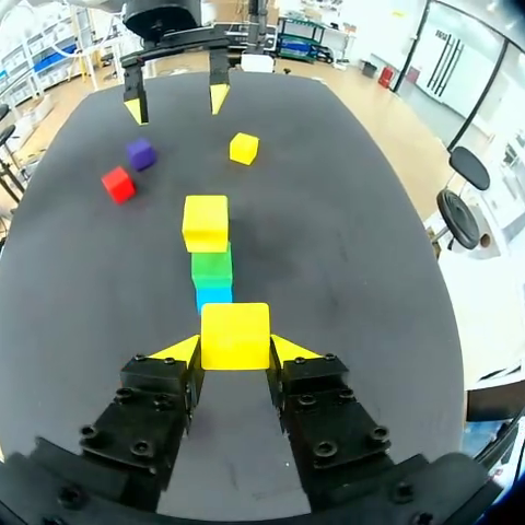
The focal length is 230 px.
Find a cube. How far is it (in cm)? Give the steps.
Location: (234, 334)
Endpoints: (200, 336), (270, 336)
Size in pixels = 270 - 200 = 70 px
True size: about 3.2 cm
Depth = focal length * true size / size in pixels = 230 * 3.2 / 70 = 10.5 cm
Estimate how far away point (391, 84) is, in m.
2.790
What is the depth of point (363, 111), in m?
2.046
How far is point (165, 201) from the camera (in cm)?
26.7
